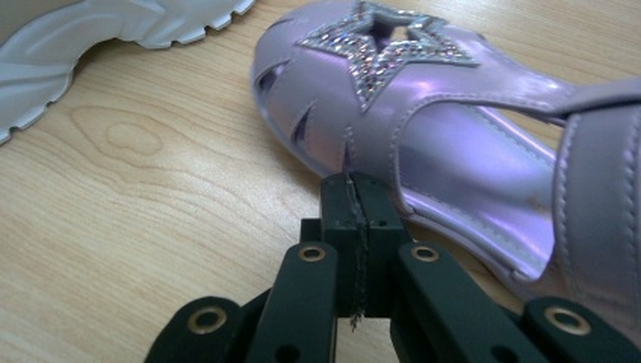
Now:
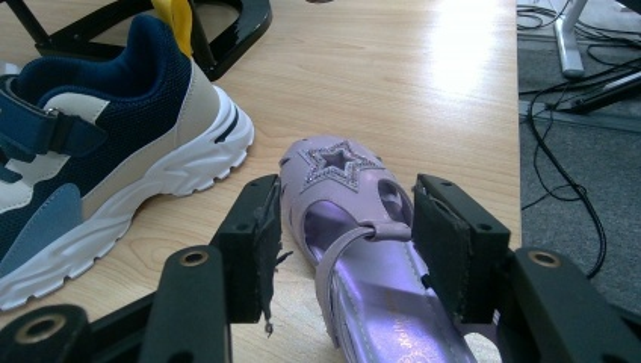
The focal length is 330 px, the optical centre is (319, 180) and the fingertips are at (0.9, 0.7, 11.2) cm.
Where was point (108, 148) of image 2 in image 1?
out of view
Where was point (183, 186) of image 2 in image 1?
[156, 32]
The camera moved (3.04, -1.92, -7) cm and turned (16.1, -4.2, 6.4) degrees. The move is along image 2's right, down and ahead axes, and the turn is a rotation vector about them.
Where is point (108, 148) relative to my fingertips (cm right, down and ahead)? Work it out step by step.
Same point in image 1: out of view, so can't triangulate
Estimated depth ≈ 18.5 cm
Right of the camera ≈ -12.0 cm
Down from the camera ≈ -1.8 cm
Offset = (right, down, depth) - fingertips = (-12.0, -1.8, 18.5) - (0.9, 0.7, 11.2) = (-12.9, -2.5, 7.3) cm
If I closed now, would that point be between the fingertips? no
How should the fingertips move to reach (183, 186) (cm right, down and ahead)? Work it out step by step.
Same point in image 1: (156, 32)
Lens distortion: small
Corrected for the turn = (156, 32) rotated by (-16.1, 4.2, -6.4) degrees = (186, 151)
Shift in y = 151 - 186 = -35 px
Pixels from centre = 151 - 180 = -29 px
Depth = (focal length * move down - pixels from centre * move ahead) / shift = (330 * (-1.92) - (-29) * (-7)) / (-35) = (-633.6 - 203) / (-35) = -836.6 / (-35) = 23.9 cm
Right of the camera = (x - centre x) * depth / focal length = (183 - 319) * 23.9 / 330 = -9.8 cm
Down from the camera = (y - centre y) * depth / focal length = (186 - 180) * 23.9 / 330 = 0.4 cm
Offset = (right, down, depth) - fingertips = (-9.8, 0.4, 23.9) - (0.9, 0.7, 11.2) = (-10.7, -0.3, 12.7) cm
If I closed now, would that point be between the fingertips? no
